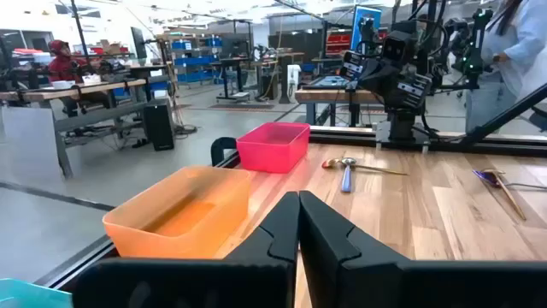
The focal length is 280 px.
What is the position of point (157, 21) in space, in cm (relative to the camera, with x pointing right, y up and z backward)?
(-193.0, 220.5, -449.9)

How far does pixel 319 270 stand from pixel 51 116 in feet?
11.515

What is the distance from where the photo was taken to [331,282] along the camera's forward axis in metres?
0.066

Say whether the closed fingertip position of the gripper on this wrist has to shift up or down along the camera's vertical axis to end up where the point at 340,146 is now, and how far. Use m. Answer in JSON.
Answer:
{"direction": "up", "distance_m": 0.045}

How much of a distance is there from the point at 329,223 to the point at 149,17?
17.284ft

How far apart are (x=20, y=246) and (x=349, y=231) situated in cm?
261.8

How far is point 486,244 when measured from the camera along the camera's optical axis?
355mm

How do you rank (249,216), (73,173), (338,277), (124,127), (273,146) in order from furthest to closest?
1. (124,127)
2. (73,173)
3. (273,146)
4. (249,216)
5. (338,277)

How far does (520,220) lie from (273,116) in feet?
13.972

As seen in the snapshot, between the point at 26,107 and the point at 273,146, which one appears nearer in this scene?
the point at 273,146

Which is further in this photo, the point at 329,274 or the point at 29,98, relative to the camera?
the point at 29,98

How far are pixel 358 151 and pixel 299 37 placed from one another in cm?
463.5

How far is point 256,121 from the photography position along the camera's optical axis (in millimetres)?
4393

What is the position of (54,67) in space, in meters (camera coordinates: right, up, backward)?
(-2.373, 0.958, -2.937)

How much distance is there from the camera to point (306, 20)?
187.64 inches

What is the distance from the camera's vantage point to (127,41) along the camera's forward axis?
4.221m

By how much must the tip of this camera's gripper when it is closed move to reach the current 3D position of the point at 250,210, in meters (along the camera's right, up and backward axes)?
(-0.052, -0.071, -0.358)

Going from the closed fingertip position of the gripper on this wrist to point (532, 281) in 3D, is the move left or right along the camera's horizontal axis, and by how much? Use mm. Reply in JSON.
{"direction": "right", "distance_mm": 23}

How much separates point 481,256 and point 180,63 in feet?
18.883

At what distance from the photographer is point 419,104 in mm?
519

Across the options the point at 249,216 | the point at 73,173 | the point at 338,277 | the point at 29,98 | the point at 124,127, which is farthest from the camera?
the point at 124,127

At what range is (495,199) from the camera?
1.491 feet

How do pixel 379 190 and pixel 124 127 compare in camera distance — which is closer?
pixel 379 190

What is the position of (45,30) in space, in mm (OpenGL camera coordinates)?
(-3164, 1736, -3773)

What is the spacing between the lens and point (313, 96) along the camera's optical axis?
1.833m

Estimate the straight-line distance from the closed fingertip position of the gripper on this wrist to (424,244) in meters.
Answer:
0.330

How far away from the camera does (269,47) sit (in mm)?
5027
